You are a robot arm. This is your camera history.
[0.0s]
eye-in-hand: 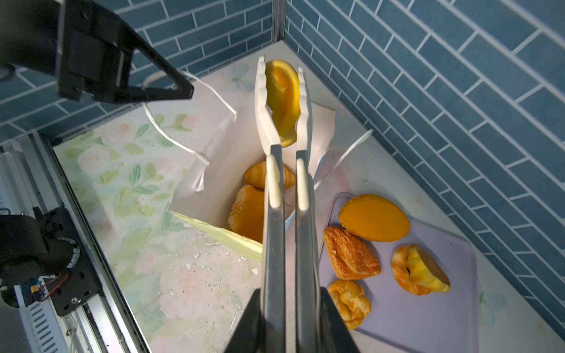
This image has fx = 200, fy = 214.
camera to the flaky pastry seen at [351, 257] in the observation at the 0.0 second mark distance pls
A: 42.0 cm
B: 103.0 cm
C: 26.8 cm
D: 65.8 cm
A: 42.0 cm
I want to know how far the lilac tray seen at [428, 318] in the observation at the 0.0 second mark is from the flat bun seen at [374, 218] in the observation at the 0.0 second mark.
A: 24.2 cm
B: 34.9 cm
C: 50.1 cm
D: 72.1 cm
A: 24.2 cm
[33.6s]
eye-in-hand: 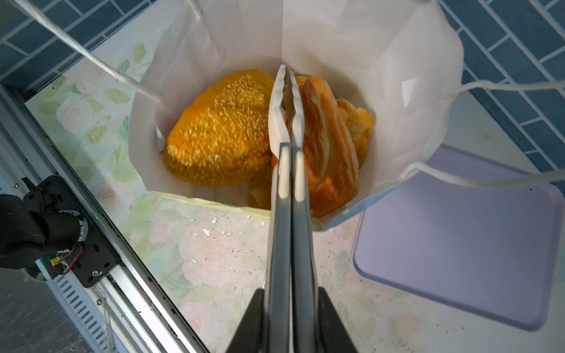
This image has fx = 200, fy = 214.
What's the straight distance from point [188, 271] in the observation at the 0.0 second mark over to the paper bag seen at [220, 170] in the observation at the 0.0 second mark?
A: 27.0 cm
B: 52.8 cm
A: 27.0 cm
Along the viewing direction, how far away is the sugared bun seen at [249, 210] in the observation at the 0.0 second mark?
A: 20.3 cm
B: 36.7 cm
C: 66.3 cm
B: 36.7 cm
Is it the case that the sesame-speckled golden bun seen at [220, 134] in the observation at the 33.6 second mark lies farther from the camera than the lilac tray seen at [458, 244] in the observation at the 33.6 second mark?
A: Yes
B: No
B: No
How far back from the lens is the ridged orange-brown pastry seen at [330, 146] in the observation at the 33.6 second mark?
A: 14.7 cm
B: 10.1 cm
A: 14.7 cm
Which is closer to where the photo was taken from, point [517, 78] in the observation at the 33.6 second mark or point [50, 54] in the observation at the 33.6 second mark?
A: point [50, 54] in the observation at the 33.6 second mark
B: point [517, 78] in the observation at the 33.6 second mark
B: point [517, 78] in the observation at the 33.6 second mark
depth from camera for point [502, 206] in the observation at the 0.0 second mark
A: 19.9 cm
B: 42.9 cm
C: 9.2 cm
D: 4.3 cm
B: 42.9 cm
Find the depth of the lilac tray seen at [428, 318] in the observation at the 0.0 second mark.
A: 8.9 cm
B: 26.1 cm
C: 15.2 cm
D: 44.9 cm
D: 44.9 cm
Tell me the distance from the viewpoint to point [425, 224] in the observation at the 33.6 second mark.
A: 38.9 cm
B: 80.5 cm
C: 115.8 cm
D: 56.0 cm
A: 38.9 cm
